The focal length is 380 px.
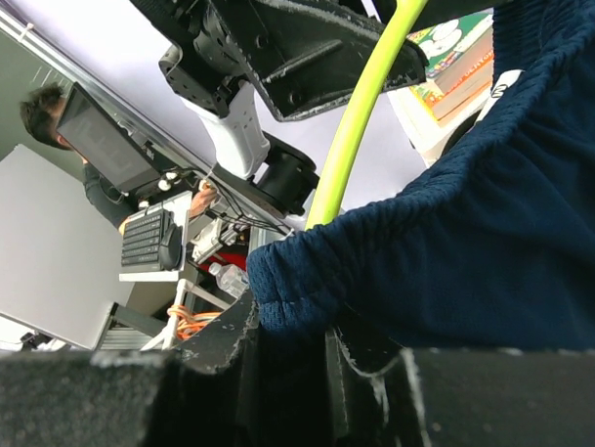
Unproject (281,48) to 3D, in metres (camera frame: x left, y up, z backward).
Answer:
(0.007, 0.082, -0.178)

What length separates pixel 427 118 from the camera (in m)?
0.611

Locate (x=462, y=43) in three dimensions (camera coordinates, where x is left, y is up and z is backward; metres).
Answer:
(-0.243, 0.264, -0.557)

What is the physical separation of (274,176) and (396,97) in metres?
0.336

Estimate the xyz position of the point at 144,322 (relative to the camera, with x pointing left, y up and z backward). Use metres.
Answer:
(0.905, -0.582, -2.244)

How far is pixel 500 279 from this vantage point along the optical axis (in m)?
0.145

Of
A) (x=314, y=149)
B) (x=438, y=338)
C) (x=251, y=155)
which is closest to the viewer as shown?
(x=438, y=338)

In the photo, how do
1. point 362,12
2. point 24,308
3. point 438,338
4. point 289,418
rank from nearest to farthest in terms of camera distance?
1. point 289,418
2. point 438,338
3. point 362,12
4. point 24,308

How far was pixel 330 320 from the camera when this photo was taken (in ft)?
0.312

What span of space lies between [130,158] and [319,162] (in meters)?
0.420

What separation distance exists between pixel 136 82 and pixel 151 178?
0.629ft

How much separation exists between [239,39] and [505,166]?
5.08 inches

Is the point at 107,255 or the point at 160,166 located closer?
the point at 160,166

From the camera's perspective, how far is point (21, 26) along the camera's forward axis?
0.670 metres

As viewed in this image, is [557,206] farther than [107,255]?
No

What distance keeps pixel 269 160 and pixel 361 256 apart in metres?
0.464

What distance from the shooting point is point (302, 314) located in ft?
0.306

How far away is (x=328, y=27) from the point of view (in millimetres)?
151

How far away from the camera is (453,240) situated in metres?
0.137

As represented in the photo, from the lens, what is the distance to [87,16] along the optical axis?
668 millimetres

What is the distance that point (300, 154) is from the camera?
1.800 feet

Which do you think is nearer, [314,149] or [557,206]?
[557,206]

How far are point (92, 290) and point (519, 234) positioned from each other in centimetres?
241.9
